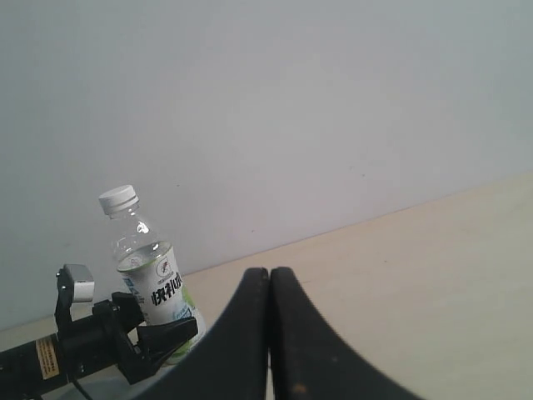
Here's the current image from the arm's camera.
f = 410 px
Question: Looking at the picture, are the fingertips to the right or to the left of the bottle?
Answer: Right.

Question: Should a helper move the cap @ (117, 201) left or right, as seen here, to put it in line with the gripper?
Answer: Right.

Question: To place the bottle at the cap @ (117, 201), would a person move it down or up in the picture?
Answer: Up.

